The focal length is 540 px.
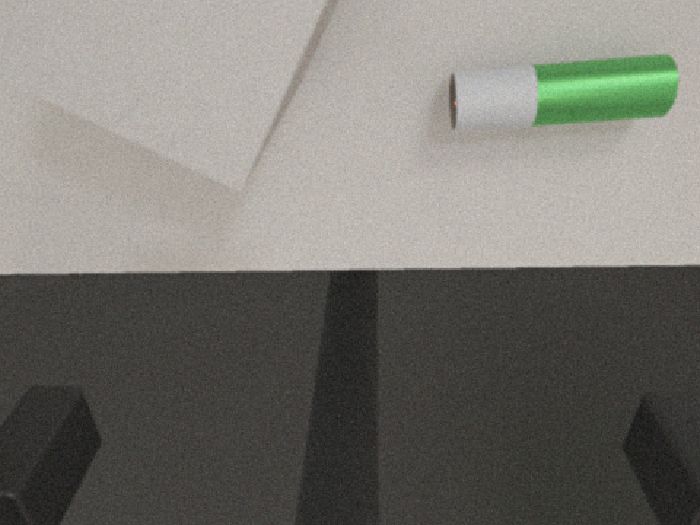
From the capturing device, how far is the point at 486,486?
1.422 metres

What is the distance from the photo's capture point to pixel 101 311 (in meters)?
1.176

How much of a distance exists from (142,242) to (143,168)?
0.024 metres

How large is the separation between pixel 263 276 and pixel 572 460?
36.30 inches

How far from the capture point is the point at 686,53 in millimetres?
128

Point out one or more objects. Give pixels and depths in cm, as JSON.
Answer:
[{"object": "battery", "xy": [563, 92], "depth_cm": 12.0}]

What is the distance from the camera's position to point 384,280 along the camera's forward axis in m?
1.108

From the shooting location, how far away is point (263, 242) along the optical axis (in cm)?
15.9

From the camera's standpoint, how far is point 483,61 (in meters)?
0.131

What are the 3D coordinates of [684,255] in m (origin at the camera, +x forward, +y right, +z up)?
(0.156, 0.099, 0.002)

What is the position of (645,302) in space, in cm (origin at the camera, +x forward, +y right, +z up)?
(111.0, 62.1, -8.4)

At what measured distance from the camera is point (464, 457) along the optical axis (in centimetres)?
136.7

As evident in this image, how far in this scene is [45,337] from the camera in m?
1.218
